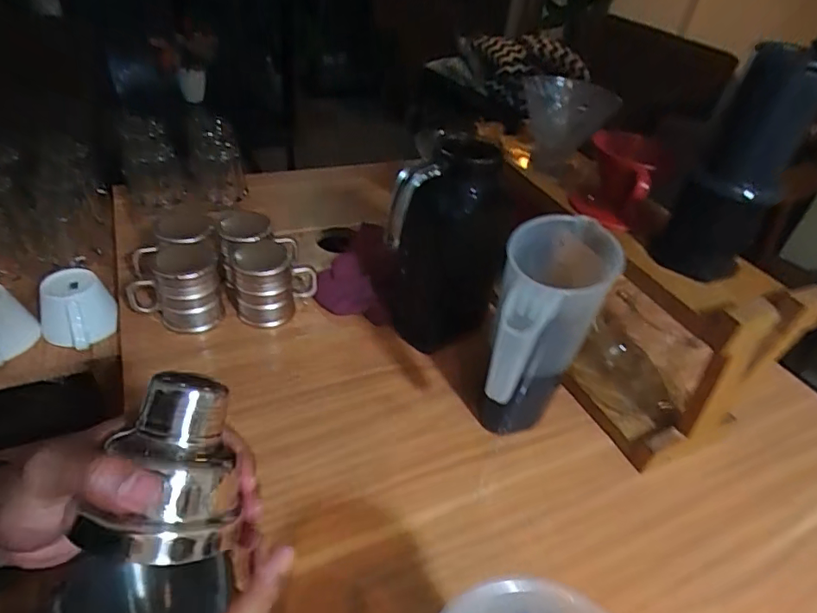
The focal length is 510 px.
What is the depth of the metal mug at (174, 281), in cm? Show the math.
Edges: (124, 290), (222, 290)
True size: about 11.9 cm
Apparent size = 222 - 124 = 98 px
Depth = focal length * true size / apparent size = 510 * 11.9 / 98 = 61.9 cm
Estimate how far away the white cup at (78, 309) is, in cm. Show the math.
Edges: (77, 267), (77, 350)
True size: about 10.3 cm
Apparent size = 350 - 267 = 83 px
Depth = focal length * true size / apparent size = 510 * 10.3 / 83 = 63.3 cm
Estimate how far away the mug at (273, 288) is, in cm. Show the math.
Edges: (271, 238), (271, 328)
True size: about 11.5 cm
Apparent size = 328 - 238 = 90 px
Depth = focal length * true size / apparent size = 510 * 11.5 / 90 = 65.2 cm
